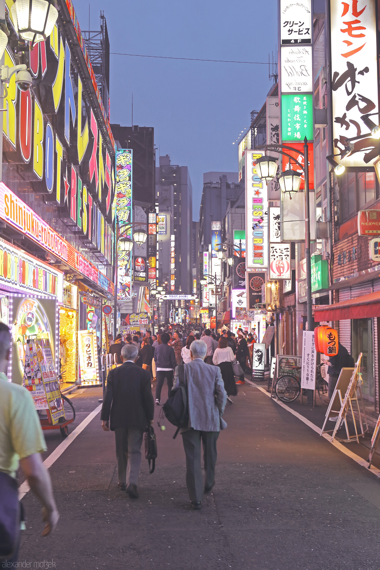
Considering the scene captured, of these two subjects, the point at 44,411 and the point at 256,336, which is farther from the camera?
the point at 256,336

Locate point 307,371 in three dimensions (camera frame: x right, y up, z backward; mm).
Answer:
(3175, -2334, -15500)

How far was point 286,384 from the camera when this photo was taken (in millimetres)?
16750

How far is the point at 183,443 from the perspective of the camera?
6.73 meters

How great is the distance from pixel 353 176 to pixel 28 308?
1105 cm

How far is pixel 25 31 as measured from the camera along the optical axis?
8.27 m

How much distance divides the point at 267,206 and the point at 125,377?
2791cm

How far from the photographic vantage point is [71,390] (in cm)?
1969

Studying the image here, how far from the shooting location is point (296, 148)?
74.8 feet

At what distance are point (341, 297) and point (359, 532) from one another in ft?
48.2

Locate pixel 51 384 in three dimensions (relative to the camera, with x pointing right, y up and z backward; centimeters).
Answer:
(-260, -187, -1078)

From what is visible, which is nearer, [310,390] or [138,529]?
[138,529]

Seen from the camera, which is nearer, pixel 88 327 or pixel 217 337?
pixel 88 327

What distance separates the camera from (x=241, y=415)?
1353cm

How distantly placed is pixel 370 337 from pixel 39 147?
35.8 ft

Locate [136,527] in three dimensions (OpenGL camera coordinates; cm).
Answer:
(-53, -237, -563)

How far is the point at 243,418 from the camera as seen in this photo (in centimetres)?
1300

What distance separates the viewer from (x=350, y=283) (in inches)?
679

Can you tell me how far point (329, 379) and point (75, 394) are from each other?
30.2 feet

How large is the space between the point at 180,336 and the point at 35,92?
23.8 m

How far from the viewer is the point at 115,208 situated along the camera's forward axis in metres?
44.5

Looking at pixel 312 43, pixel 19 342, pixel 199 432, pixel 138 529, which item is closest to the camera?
pixel 138 529

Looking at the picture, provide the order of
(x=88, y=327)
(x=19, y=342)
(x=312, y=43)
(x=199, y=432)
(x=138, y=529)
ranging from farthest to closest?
(x=88, y=327) → (x=312, y=43) → (x=19, y=342) → (x=199, y=432) → (x=138, y=529)
